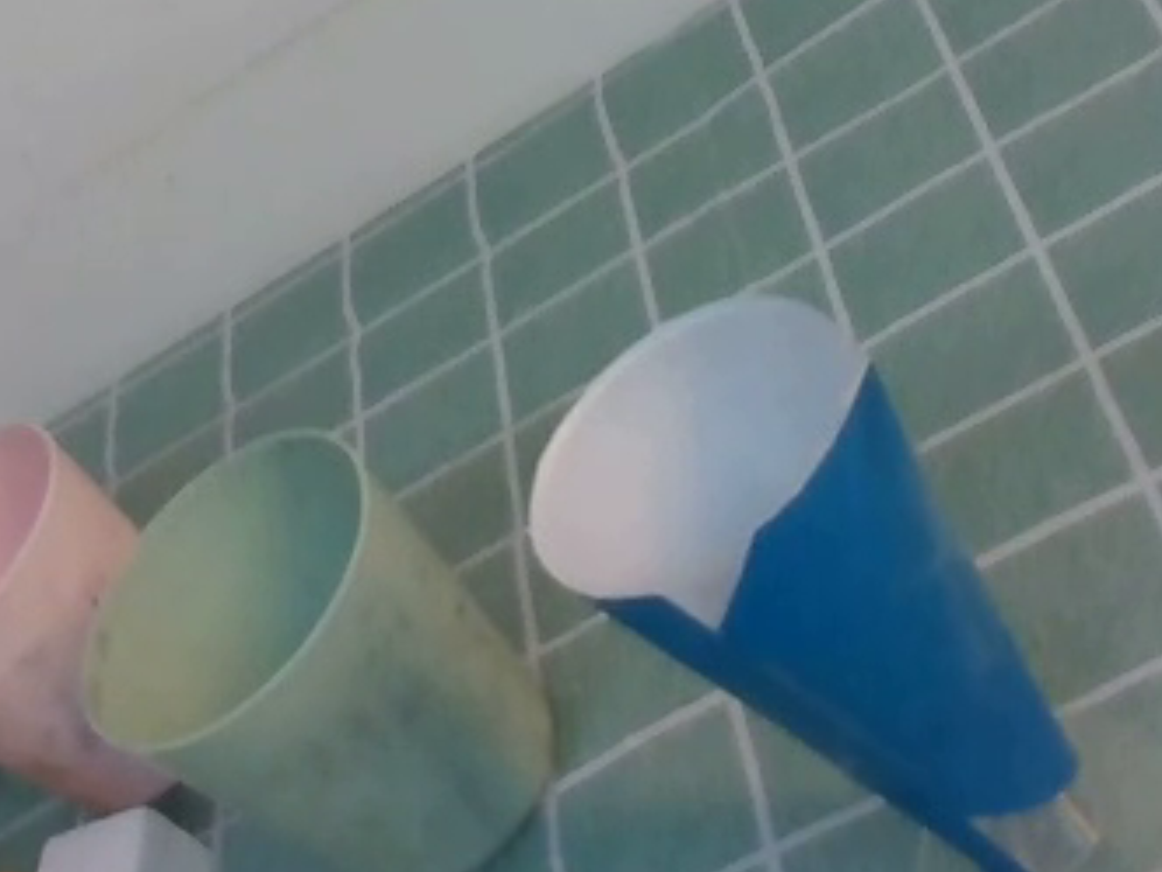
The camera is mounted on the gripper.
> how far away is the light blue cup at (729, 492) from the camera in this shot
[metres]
About 0.352 m.
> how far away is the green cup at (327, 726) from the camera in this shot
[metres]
About 0.428 m.
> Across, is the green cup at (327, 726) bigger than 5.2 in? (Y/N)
N.
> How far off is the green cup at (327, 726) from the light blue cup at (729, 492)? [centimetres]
About 11.8 cm.
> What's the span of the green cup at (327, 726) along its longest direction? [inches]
About 4.2 in.
